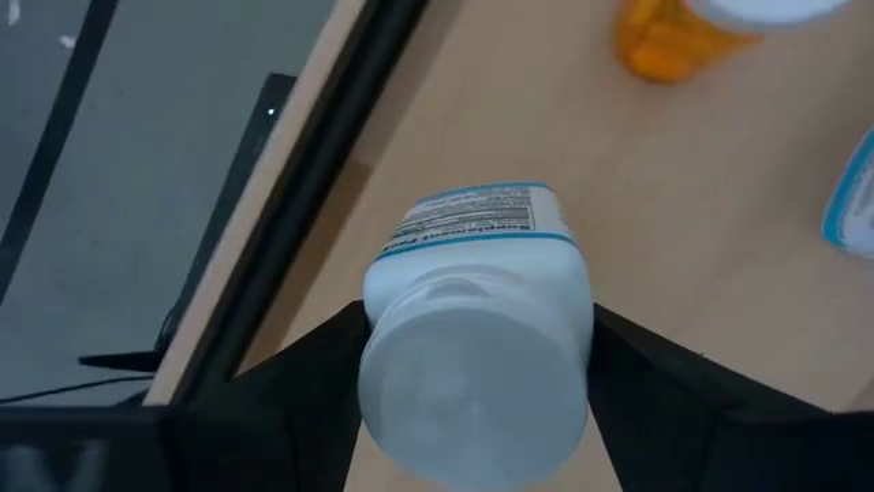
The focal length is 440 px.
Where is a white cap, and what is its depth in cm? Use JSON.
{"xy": [471, 380], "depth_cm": 7.4}
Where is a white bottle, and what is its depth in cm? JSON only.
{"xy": [478, 295], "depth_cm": 7.3}
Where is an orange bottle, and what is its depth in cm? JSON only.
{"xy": [678, 34], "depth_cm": 13.8}
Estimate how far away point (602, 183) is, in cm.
16.2
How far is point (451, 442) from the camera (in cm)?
7.8
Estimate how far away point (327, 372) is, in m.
0.07
